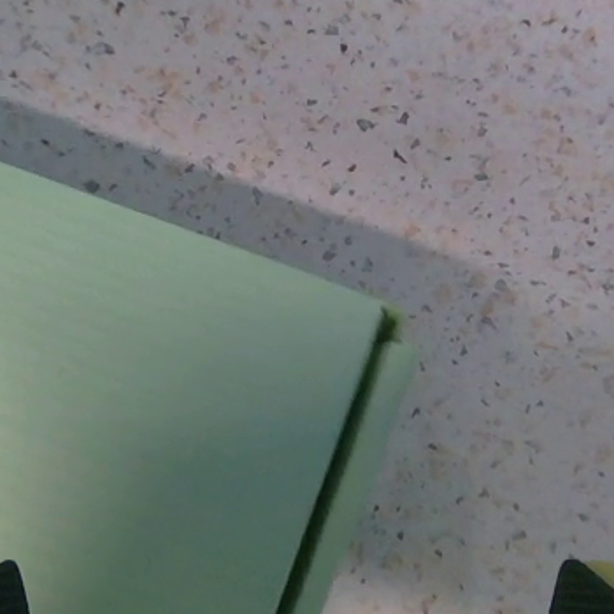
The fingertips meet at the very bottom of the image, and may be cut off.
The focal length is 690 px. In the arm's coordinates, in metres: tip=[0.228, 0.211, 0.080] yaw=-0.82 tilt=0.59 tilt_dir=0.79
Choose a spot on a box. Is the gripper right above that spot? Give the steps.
Box: pixel (32, 441)
Spot straight below the gripper: (294, 549)
Offset right in the image ~ -0.047 m
Offset up in the image ~ 0.021 m
Image right, in the arm's axes = (cos(yaw), sin(yaw)) = (cos(-0.82), sin(-0.82)) = (0.682, -0.731)
Image up, in the arm's axes = (-sin(yaw), cos(yaw)) = (0.731, 0.682)
Move = offset right * image right + offset up * image up = -0.047 * (0.682, -0.731) + 0.021 * (0.731, 0.682) = (-0.017, 0.049) m
New position = tip + move = (0.228, 0.211) + (-0.017, 0.049) = (0.211, 0.260) m
Distance to move = sqrt((-0.017)**2 + 0.049**2) = 0.052 m
Lined up (within 0.02 m)? 0.052 >= 0.02, so no
